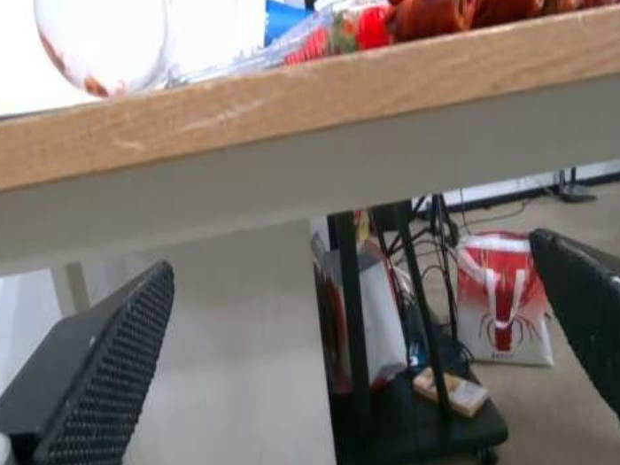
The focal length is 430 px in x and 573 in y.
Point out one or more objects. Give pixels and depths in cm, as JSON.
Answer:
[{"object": "small white red-printed bag", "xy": [507, 311], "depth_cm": 134.0}]

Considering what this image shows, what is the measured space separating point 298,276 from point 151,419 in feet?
1.31

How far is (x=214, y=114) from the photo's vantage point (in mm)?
176

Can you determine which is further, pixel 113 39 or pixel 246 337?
pixel 246 337

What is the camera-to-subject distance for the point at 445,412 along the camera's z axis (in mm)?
1109

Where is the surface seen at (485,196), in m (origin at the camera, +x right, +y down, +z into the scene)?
(1.231, -0.189, 2.996)

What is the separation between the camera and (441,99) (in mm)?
177

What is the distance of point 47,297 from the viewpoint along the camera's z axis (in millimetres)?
877

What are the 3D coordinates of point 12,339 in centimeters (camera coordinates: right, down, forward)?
(-61.7, 16.7, 89.4)

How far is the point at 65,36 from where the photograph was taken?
18.9 cm

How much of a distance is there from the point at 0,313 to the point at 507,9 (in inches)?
39.94

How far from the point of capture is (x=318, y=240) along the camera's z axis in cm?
126.1

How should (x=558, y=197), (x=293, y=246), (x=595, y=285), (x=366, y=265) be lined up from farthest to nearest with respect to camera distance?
(x=558, y=197) → (x=366, y=265) → (x=293, y=246) → (x=595, y=285)

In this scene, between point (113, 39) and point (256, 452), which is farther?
point (256, 452)

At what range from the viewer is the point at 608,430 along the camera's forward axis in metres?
1.09

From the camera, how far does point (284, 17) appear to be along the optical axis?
0.46 metres

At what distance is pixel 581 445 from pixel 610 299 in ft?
3.99

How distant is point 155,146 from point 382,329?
1037 mm
